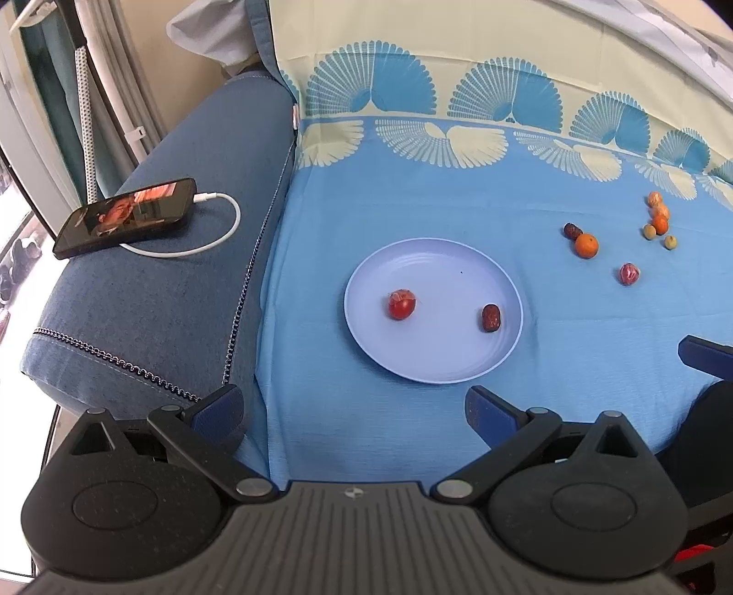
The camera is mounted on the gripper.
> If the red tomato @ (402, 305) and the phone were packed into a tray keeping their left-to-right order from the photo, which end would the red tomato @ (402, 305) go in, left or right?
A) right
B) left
A) right
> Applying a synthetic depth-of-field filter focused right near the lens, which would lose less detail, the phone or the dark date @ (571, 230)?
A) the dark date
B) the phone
B) the phone
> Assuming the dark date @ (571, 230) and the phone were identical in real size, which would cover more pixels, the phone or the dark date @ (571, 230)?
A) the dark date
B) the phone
B) the phone
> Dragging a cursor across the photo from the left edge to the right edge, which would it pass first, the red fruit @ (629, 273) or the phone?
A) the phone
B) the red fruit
A) the phone
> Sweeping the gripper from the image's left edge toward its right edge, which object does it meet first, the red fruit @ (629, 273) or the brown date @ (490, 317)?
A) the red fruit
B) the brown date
B) the brown date
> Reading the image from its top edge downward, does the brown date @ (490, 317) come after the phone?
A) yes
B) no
A) yes
